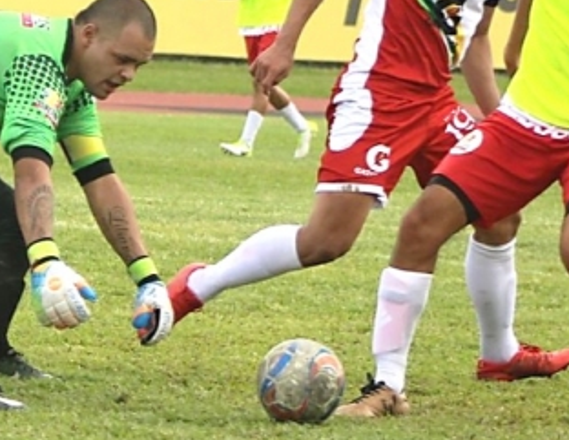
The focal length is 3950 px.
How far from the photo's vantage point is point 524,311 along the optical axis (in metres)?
18.7

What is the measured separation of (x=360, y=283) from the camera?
64.9 feet

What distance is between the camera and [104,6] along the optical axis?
1265cm

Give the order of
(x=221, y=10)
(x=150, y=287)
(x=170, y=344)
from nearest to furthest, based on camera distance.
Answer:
(x=150, y=287) < (x=170, y=344) < (x=221, y=10)

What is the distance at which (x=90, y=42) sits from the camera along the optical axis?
41.7ft

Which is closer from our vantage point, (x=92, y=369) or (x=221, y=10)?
(x=92, y=369)

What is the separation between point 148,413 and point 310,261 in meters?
1.43

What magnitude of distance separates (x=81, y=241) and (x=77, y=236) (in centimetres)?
37

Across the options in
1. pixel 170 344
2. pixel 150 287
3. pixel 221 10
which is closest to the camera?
pixel 150 287

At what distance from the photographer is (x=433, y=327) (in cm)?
1772

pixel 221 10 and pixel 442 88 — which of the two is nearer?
pixel 442 88

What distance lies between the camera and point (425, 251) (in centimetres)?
1382

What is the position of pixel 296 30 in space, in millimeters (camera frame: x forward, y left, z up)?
(14034, -42, 674)

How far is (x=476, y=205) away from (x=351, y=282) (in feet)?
20.6

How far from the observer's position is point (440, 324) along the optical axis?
17.9 metres

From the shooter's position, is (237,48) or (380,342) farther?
(237,48)

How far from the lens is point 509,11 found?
159 ft

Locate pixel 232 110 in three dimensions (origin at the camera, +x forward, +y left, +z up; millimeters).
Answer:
(42342, 557, 1173)

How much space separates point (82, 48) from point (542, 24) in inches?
73.6

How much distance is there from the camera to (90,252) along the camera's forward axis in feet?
68.1

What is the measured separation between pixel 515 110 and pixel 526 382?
1.90m

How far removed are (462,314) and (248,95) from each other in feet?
91.5

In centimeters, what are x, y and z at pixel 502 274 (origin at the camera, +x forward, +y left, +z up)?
(1489, -82, -21)
